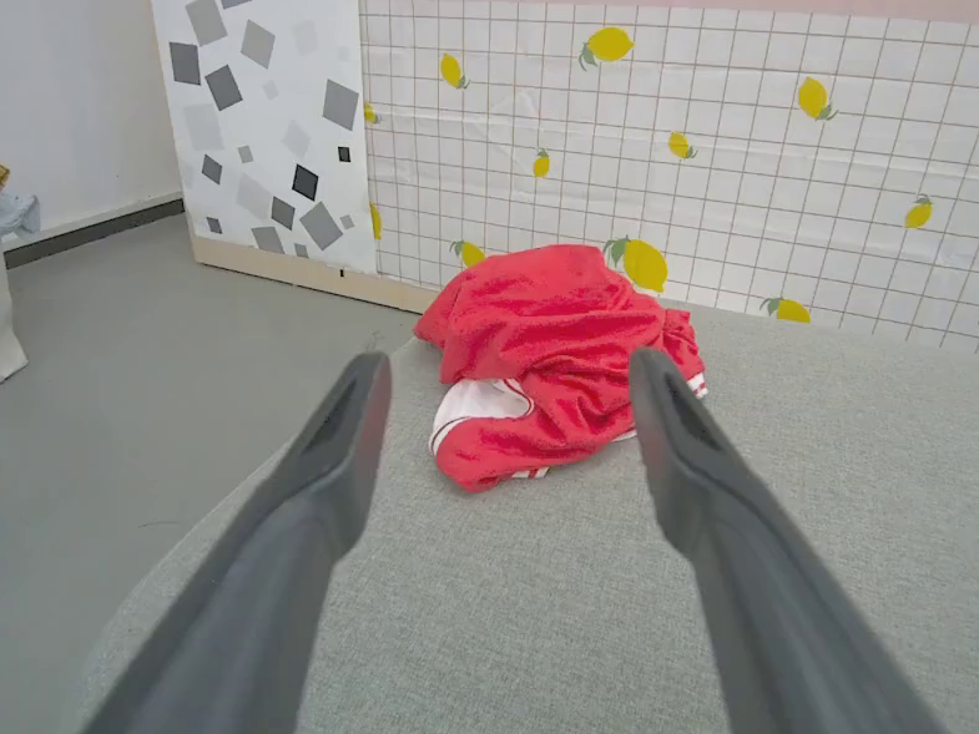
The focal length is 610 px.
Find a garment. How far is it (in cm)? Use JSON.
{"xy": [540, 319], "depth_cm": 37.0}
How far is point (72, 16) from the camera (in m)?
1.463
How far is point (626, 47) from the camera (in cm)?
93.6
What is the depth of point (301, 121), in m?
1.229
